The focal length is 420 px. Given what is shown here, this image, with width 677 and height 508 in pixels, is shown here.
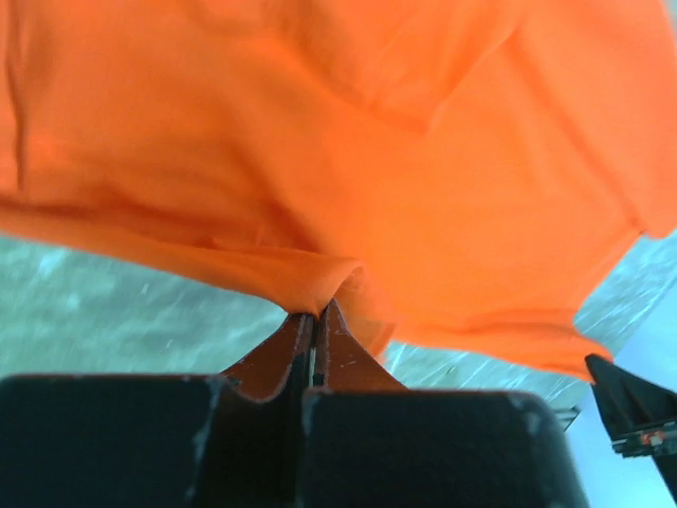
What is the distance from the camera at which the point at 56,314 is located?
0.21 m

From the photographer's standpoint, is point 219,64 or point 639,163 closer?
point 219,64

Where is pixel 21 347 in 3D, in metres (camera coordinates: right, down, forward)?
(-0.164, 0.047, 0.213)

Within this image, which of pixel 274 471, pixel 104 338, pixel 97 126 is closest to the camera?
pixel 274 471

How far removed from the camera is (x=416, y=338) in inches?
14.48

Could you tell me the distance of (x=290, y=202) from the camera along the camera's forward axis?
0.24 metres

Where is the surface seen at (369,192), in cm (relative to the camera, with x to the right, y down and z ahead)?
(2.1, -4.1, 26.6)

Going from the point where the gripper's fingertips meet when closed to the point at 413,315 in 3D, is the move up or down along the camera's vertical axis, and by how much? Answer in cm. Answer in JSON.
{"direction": "down", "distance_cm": 3.2}

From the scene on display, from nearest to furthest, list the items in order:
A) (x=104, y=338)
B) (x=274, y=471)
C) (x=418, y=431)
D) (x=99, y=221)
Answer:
(x=418, y=431) < (x=274, y=471) < (x=99, y=221) < (x=104, y=338)

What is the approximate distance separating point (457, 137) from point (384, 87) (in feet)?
0.24

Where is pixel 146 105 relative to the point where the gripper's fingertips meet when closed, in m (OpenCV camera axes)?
(-0.080, -0.086, 0.035)

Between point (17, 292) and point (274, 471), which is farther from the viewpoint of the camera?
point (17, 292)

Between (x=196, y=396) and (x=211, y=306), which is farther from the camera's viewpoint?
(x=211, y=306)

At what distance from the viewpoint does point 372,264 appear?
0.981 feet

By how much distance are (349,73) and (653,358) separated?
0.72 metres

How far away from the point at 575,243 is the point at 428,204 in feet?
0.71

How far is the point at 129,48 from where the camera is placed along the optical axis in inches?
6.70

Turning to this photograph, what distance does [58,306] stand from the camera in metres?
0.21

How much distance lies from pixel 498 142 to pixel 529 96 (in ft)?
0.12

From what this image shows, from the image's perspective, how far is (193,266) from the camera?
8.55 inches

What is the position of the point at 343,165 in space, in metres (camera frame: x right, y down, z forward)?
(0.004, -0.054, 0.247)

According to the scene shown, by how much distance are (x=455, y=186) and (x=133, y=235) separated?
0.21 m

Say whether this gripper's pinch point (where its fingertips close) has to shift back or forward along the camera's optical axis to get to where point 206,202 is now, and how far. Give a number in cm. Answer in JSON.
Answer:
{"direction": "forward", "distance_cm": 7.2}

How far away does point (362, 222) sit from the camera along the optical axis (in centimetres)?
27.6

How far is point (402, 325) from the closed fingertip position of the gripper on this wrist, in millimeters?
213

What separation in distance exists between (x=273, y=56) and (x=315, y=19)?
26 mm

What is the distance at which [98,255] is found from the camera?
0.680 feet
